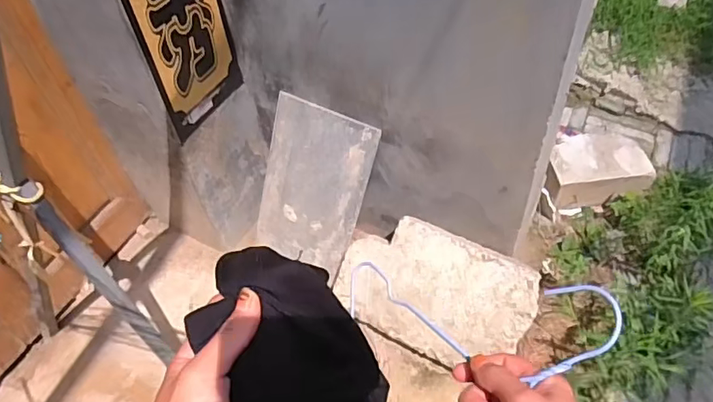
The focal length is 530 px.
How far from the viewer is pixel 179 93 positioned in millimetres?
1139

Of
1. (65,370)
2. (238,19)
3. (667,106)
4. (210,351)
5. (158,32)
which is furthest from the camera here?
(667,106)

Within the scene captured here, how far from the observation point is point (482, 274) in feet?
4.153

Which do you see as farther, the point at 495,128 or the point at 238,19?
the point at 238,19

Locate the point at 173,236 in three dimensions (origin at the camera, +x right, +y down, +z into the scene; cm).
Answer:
(-54.0, 10.3, 156.2)

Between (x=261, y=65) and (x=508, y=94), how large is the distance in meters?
0.596

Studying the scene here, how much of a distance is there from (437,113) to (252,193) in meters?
0.625

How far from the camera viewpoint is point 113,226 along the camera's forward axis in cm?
145.8

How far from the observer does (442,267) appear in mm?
1286

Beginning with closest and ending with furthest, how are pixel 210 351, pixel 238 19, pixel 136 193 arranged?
pixel 210 351, pixel 238 19, pixel 136 193

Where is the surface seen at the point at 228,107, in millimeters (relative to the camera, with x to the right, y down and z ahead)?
(-316, -229, 1306)

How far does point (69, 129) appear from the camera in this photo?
1242mm

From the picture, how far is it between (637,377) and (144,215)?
138.1 cm

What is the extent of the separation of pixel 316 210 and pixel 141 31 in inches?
23.50

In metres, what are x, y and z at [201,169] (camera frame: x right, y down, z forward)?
(-0.376, -0.077, 1.286)

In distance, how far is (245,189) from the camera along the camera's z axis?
1.478 metres

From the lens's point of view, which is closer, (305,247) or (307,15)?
(307,15)

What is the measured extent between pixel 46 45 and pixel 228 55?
377 millimetres

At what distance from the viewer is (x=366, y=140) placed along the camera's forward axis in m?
1.242

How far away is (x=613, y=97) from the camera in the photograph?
6.545ft

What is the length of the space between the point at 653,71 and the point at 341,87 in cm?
149.5

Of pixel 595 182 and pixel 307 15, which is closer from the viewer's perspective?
pixel 307 15

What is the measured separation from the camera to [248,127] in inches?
55.60
